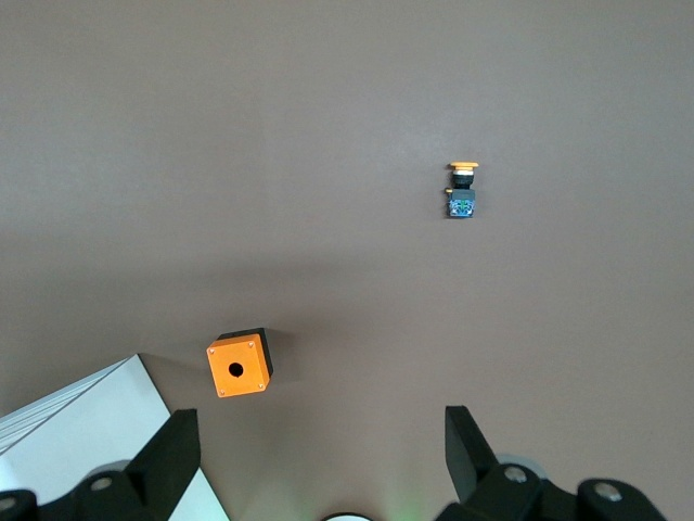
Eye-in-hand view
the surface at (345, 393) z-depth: 26.3 inches
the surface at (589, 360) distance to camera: 25.5 inches
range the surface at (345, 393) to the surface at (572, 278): 15.4 inches
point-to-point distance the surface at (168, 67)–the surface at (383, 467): 27.4 inches
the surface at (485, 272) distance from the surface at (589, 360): 8.6 inches
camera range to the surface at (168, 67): 23.4 inches
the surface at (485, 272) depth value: 24.8 inches
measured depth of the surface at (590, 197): 23.9 inches
